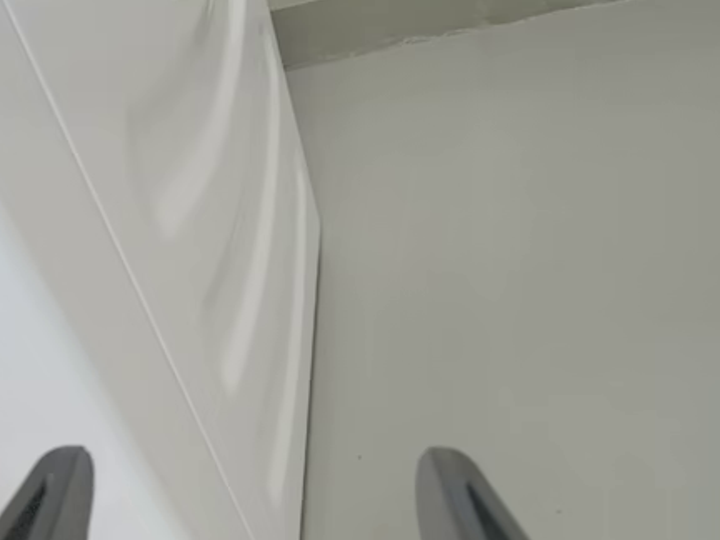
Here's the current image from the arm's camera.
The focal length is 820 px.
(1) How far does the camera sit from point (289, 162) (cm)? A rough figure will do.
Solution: 61 centimetres
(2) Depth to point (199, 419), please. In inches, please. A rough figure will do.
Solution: 13 inches
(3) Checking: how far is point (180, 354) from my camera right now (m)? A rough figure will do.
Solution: 0.31 metres
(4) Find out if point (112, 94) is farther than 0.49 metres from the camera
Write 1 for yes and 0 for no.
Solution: 0
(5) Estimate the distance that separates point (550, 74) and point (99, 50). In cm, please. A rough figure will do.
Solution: 63 centimetres
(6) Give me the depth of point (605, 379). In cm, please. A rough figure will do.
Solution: 54 centimetres
